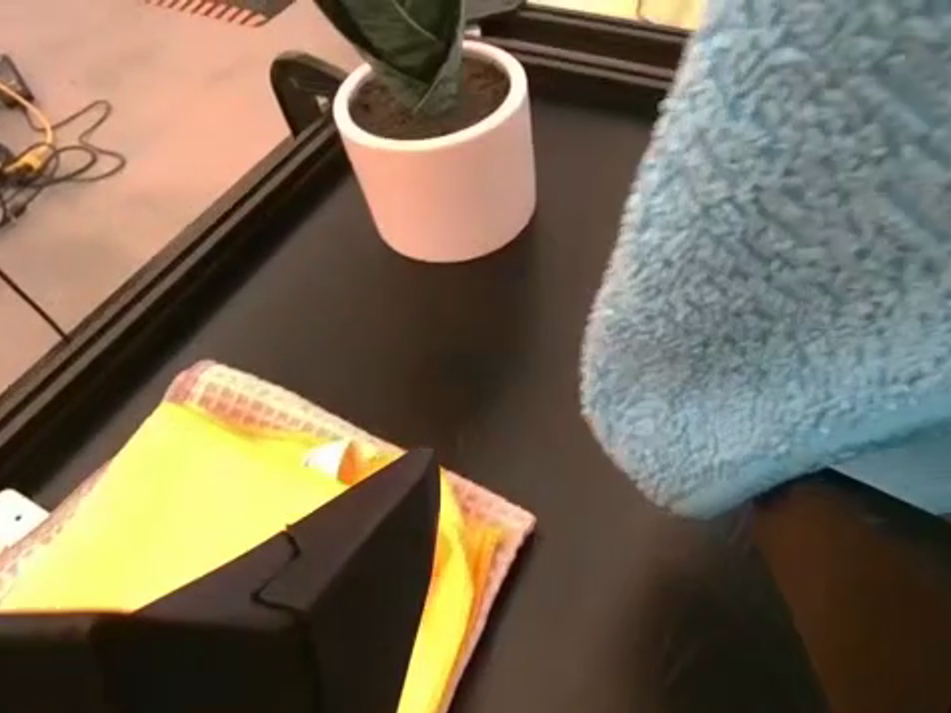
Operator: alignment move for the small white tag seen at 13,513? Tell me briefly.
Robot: Shift 235 mm to the left and 96 mm down.
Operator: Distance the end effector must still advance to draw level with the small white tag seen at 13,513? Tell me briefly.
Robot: About 137 mm along the axis.
